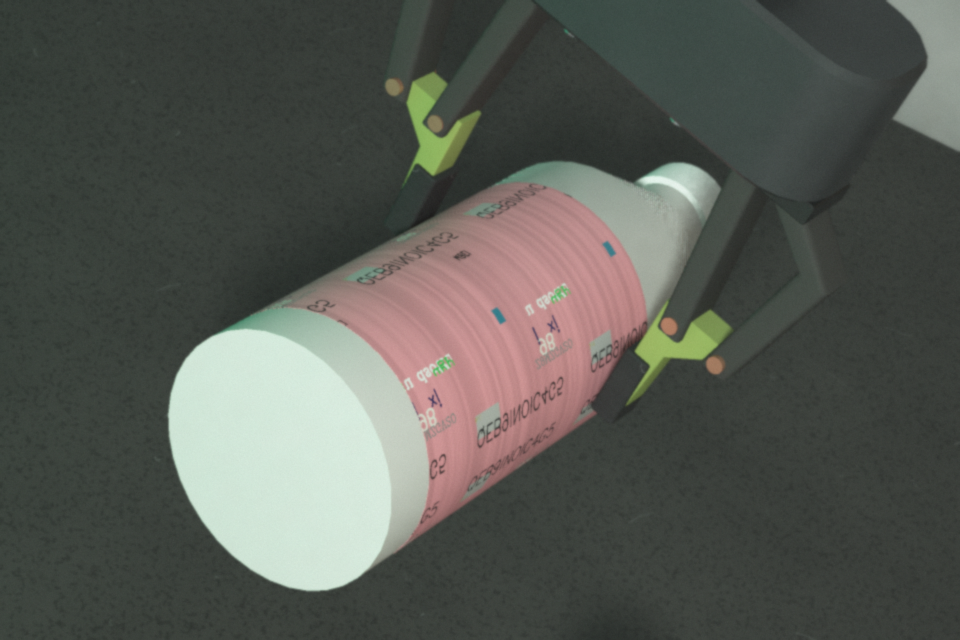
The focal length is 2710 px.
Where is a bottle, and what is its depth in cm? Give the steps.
Location: (426, 367)
Opposite edges: (396, 237), (521, 464)
Span in the image = √((521 - 396)² + (464 - 237)²) = 259 px
Physical span ≈ 6.5 cm
Depth = focal length × physical span / span in the image = 2710 × 6.5 / 259 = 68.0 cm
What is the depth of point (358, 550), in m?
0.63
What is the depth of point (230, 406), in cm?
64.1
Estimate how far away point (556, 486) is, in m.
0.87
